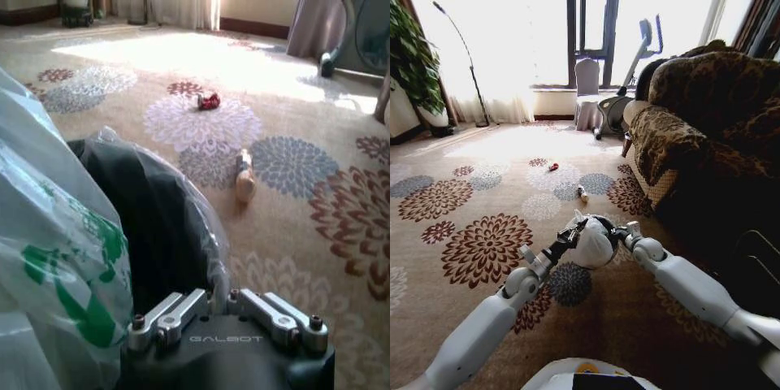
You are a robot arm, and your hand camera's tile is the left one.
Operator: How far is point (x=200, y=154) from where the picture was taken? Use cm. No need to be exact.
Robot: About 105 cm.
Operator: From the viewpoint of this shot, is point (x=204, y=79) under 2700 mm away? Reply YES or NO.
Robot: YES.
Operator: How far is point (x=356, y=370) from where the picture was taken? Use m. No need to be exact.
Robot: About 0.50 m.
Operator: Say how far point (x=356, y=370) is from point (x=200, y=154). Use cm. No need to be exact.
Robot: About 73 cm.
